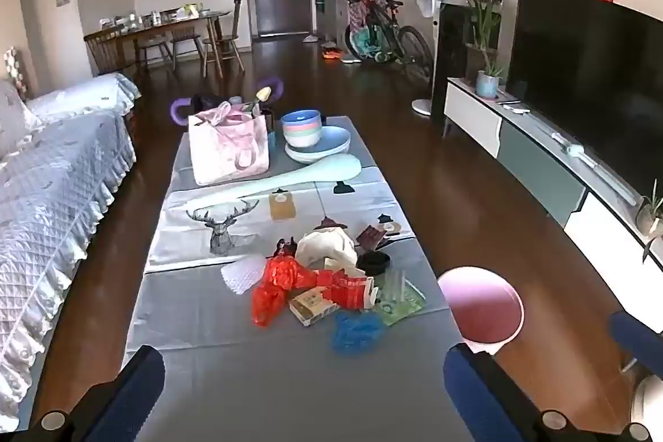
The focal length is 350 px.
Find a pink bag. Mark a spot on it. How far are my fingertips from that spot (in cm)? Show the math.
Where the fingertips would meet: pixel (304, 340), depth ~ 13.1 cm
Pink bag: pixel (226, 138), depth ~ 82.2 cm
Forward = object depth - fingertip depth = 82.2 - 13.1 = 69.1 cm
Right of the fingertips ~ -19.3 cm
Down from the fingertips ~ -30.7 cm
Straight-line distance = sqrt(forward**2 + right**2 + down**2) = sqrt(69.1**2 + (-19.3)**2 + (-30.7)**2) = 78.0 cm
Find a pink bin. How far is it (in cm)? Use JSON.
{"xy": [486, 308], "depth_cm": 87.2}
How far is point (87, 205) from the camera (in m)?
1.30
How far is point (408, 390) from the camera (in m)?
0.49
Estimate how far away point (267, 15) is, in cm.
500.2
